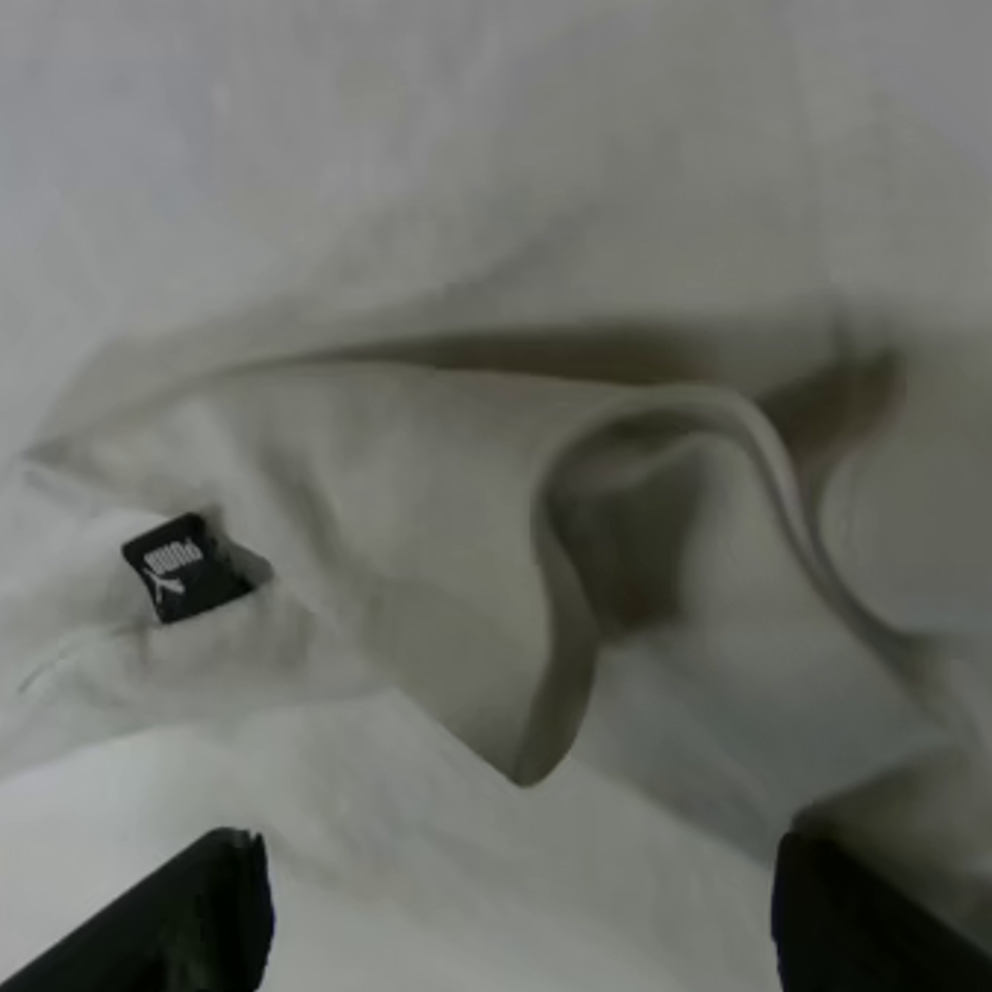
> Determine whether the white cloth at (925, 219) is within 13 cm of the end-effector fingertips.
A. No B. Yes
B.
